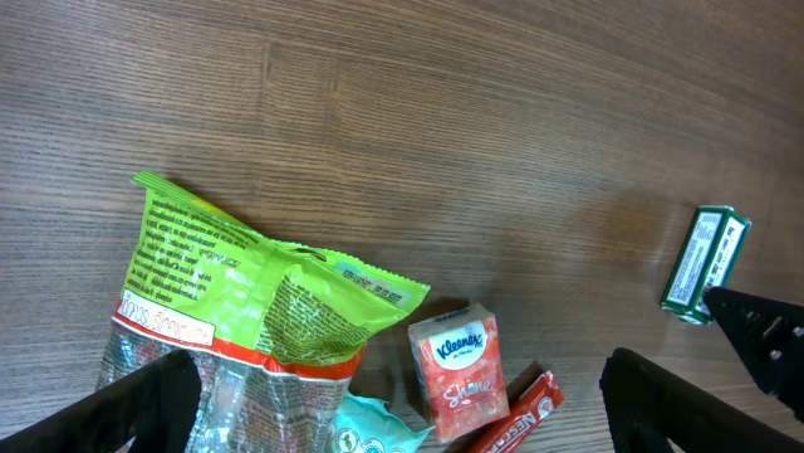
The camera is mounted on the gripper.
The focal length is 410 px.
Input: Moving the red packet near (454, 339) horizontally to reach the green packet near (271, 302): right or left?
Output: left
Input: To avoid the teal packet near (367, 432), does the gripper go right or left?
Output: right
